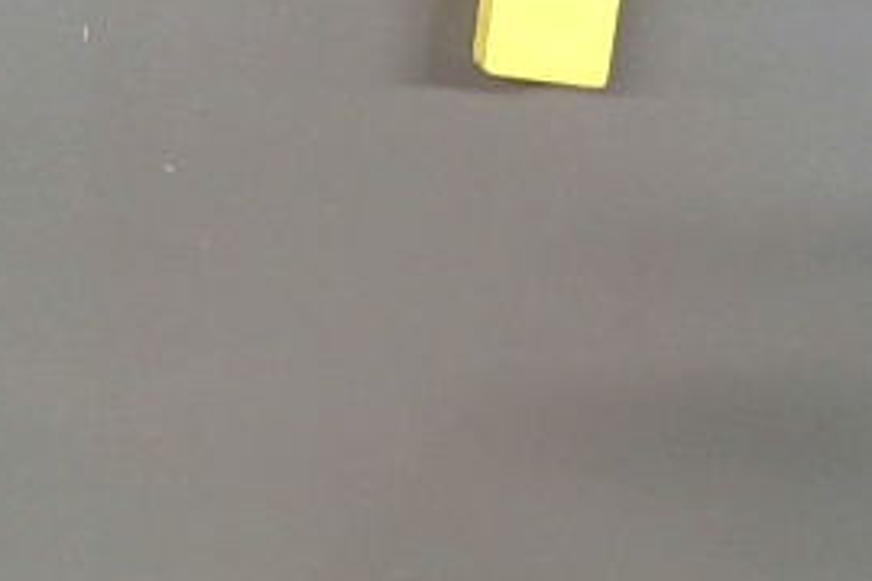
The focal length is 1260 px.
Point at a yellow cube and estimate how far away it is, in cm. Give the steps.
Pixel: (546, 4)
Endpoints: (482, 9), (613, 25)
Size in pixels = sqrt((613 - 482)^2 + (25 - 9)^2) = 132 px
Real size: about 5.2 cm
Depth = focal length * real size / size in pixels = 1260 * 5.2 / 132 = 49.6 cm
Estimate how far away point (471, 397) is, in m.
0.58
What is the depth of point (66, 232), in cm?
55.6
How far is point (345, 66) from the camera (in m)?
0.54
